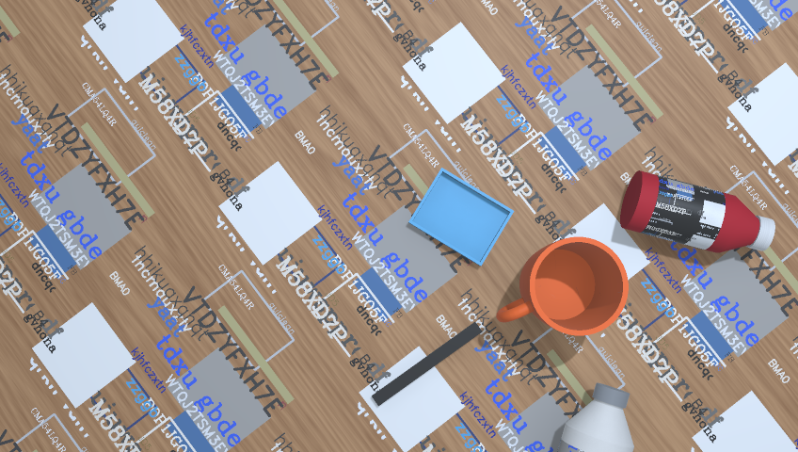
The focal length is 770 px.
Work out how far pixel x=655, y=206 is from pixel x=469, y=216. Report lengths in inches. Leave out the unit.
6.6

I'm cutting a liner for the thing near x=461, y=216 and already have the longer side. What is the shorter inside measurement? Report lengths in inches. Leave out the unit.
2.1

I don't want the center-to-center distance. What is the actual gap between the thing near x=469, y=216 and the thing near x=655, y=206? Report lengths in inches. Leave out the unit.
3.9

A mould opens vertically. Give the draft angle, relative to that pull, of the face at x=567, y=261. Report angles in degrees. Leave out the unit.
90

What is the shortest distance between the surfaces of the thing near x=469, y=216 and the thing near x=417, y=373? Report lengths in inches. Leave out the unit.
2.0

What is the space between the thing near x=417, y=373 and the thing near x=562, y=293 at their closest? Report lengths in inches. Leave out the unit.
1.2

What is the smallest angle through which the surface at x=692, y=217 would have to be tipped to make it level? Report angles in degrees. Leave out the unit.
14

